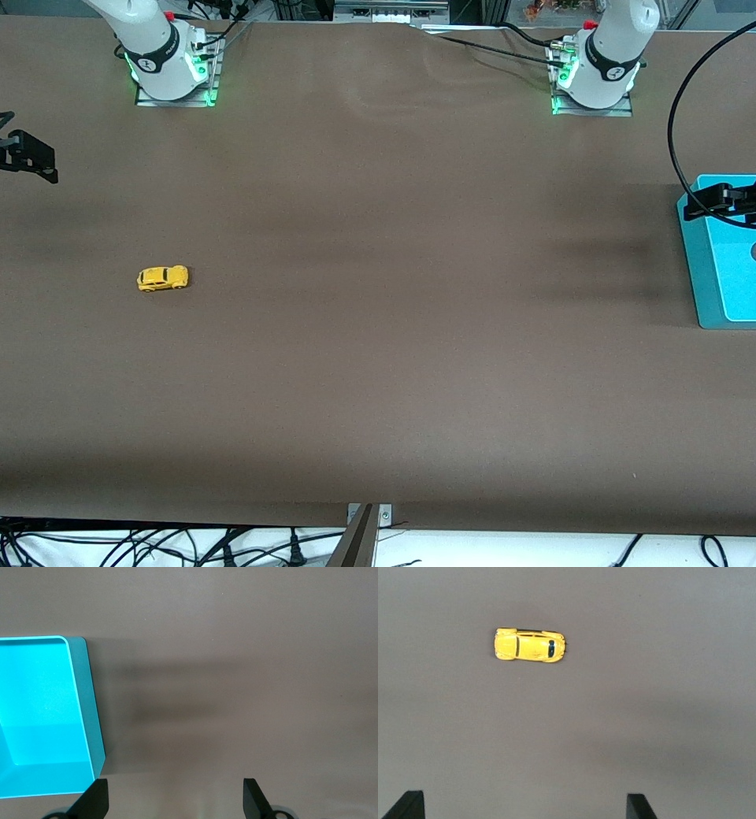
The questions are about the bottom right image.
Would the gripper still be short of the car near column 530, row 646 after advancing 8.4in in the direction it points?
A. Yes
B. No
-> A.
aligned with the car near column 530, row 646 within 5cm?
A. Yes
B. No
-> B.
